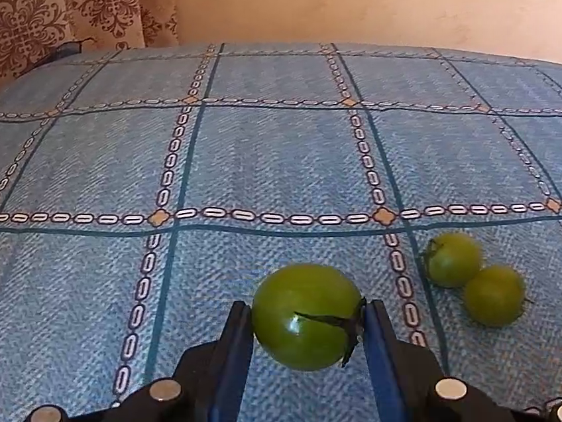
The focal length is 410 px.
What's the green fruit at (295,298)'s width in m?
0.026 m
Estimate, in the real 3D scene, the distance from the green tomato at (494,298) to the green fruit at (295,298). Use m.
0.106 m
